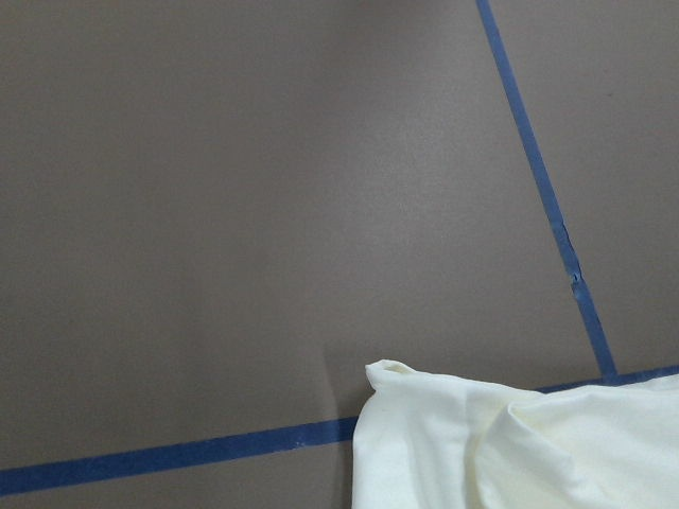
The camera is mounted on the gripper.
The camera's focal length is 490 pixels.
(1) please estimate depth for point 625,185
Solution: The depth is 0.310 metres.
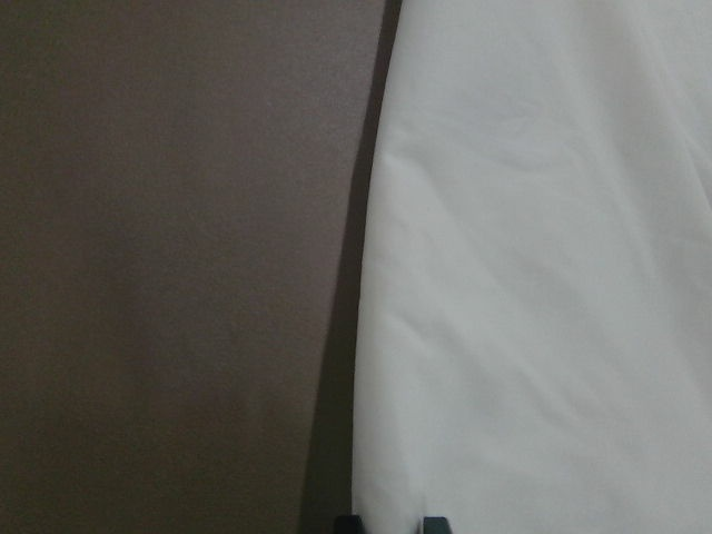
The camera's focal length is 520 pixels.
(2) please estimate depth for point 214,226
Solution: The depth is 0.151 metres.
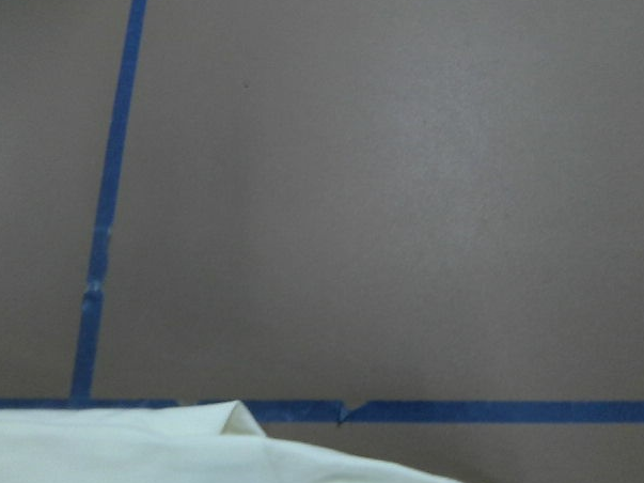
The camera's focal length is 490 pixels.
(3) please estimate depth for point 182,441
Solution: The depth is 0.215 metres.
